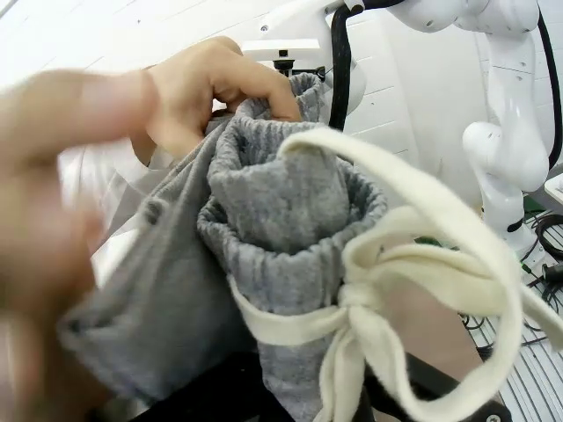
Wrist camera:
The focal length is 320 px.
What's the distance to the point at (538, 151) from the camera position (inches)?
19.5 inches

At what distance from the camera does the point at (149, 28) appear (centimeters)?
131.4 centimeters

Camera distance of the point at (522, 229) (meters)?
0.641 meters

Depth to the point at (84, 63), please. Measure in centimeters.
136.2 centimeters

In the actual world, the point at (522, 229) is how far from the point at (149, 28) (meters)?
1.740 meters

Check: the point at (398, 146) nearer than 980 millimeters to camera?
no

